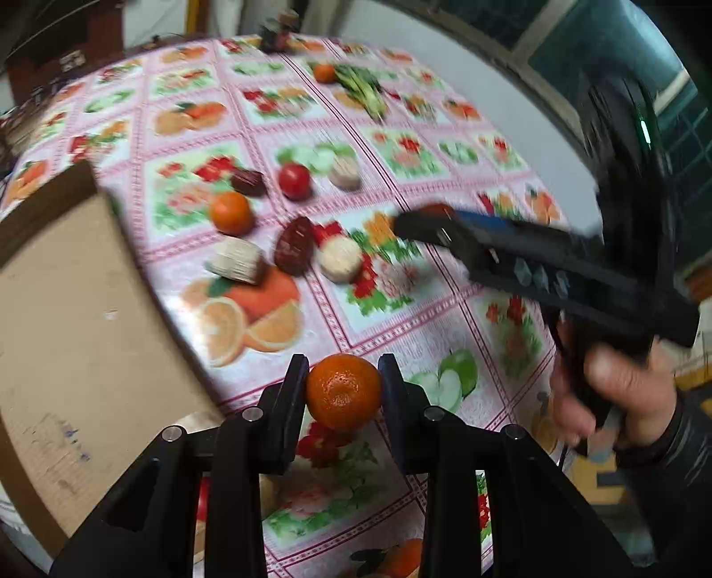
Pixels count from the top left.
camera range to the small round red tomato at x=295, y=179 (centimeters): 21.2
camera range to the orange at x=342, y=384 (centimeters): 10.4
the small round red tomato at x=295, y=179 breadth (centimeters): 2.6
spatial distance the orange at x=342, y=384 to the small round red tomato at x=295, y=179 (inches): 6.8
